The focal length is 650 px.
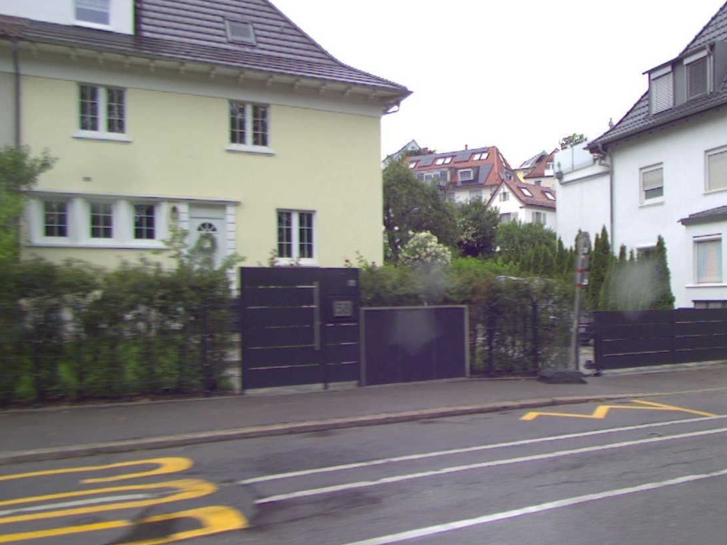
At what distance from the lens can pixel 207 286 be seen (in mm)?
9921

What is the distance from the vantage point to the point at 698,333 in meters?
13.9

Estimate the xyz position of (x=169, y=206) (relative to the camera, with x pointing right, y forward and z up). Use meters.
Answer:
(-5.03, 17.88, 1.65)

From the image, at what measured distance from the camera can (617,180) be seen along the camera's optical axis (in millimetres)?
24528

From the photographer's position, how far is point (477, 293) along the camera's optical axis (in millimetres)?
11680

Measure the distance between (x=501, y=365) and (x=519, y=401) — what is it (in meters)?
3.04

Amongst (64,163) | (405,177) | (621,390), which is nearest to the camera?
(621,390)

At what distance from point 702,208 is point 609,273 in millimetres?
4469

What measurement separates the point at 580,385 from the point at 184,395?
6.06m

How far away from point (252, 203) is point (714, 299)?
12.4m

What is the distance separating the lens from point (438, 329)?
1113 centimetres

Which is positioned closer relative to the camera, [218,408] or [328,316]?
[218,408]

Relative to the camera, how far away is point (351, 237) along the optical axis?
19.5 meters

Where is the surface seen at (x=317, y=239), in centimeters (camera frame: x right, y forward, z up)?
(-128, 1915, 90)

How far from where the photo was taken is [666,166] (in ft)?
72.4

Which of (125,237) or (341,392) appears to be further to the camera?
(125,237)

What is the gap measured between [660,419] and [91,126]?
15.1m

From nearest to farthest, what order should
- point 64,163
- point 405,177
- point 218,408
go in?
point 218,408 < point 64,163 < point 405,177

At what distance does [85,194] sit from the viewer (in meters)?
17.3

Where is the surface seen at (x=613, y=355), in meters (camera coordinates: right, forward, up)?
(5.08, 12.74, -1.61)

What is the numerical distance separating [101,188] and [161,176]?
1.46m

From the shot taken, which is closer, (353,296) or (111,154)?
(353,296)

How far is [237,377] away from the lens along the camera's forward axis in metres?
9.71
